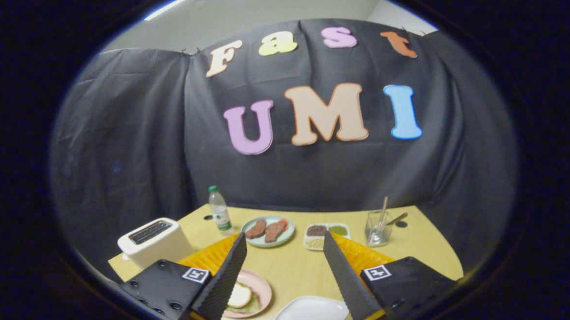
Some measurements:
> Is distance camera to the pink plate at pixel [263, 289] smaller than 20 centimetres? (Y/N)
N.
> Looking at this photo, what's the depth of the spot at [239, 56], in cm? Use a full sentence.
The camera depth at the spot at [239, 56] is 73.3 centimetres.
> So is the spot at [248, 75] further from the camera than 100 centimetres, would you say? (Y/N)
N.
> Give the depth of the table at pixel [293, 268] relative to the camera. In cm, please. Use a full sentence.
The distance between the lens and the table at pixel [293, 268] is 33.7 centimetres.
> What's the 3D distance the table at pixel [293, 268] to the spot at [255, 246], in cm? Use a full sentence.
The distance of the table at pixel [293, 268] from the spot at [255, 246] is about 16.3 centimetres.
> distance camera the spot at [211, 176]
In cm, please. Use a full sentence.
The spot at [211, 176] sits 88.2 centimetres from the camera.
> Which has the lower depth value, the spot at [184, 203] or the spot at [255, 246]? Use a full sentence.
Of the spot at [184, 203] and the spot at [255, 246], the lower depth value goes to the spot at [255, 246].
